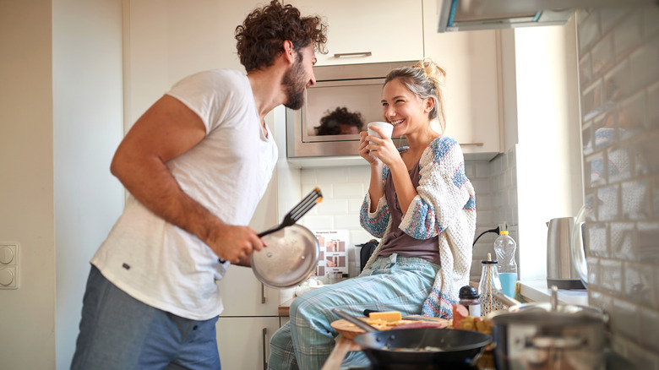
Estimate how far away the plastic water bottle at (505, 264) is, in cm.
240.6
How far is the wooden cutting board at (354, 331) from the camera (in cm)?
129.7
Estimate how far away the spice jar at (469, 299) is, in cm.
142.5
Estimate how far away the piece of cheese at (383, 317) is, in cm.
137.9
